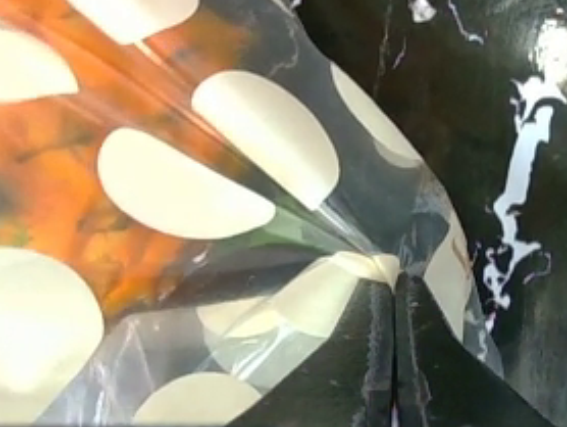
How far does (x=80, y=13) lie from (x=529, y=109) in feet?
0.319

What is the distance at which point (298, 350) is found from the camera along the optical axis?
14.7 centimetres

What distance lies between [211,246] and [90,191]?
0.023 metres

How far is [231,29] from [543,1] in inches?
2.68

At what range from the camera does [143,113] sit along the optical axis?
0.155 m

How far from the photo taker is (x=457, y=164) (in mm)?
190

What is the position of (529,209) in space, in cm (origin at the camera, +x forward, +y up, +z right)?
(18.0, 0.1, 5.7)

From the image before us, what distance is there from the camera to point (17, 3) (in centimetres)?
16.2

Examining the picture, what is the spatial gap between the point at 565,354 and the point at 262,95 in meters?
0.093

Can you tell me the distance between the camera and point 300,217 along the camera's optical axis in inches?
5.92

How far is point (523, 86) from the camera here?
176 mm

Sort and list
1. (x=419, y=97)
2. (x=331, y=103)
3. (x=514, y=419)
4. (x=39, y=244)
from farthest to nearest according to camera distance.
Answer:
(x=419, y=97)
(x=331, y=103)
(x=39, y=244)
(x=514, y=419)

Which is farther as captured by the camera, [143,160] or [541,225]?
[541,225]

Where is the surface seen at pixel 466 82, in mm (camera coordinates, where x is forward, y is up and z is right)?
(185, 31, 43)

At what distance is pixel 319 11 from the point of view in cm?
20.9

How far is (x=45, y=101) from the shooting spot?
0.153 metres

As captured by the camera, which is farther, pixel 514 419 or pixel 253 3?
pixel 253 3

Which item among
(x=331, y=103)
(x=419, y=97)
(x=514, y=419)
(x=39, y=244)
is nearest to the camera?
(x=514, y=419)

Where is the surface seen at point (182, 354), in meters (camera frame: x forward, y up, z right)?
(0.145, -0.025, -0.017)

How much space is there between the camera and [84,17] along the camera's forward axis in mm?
161

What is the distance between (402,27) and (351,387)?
0.401 feet

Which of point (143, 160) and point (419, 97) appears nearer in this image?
point (143, 160)

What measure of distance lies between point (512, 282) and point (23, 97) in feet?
0.373
